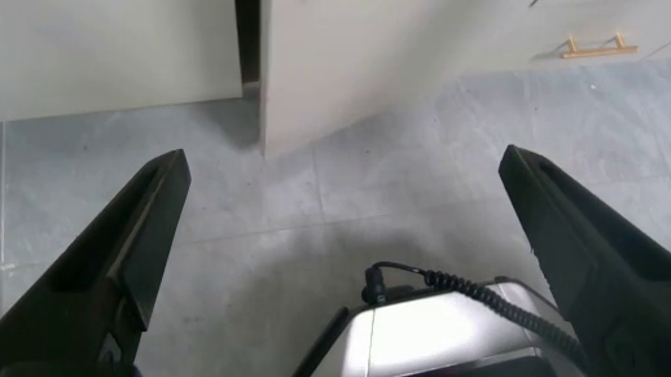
The point at column 391, row 158 has a depth from the camera of 831 mm.
The point at column 148, row 52 has a depth from the camera of 516 mm.
The point at column 131, row 73 has a depth from the camera of 556 mm.
The point at column 228, row 211 has a depth from the camera of 751 mm.
The point at column 404, row 315 has a depth from the camera of 537 mm.
The point at column 158, row 108 has a depth from the camera of 768 mm.
The point at column 315, row 364 is at a depth of 529 mm.
